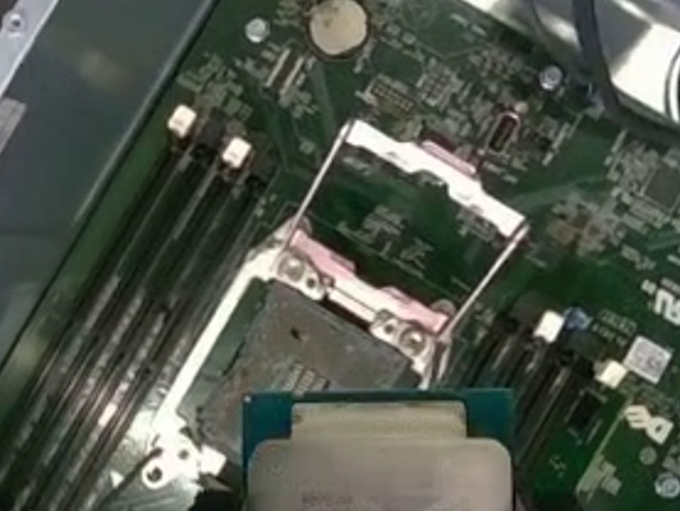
Camera distance of the point at <293, 131>? Tell me briefly.
=> I'd say 32.9 cm.
Tell me how far into the scene the cpu cover near <413, 212> sits, measured from the camera. Tell me briefly.
=> 32.9 cm.
The point at <82, 121> — depth? Tell me briefly.
=> 27.1 cm.
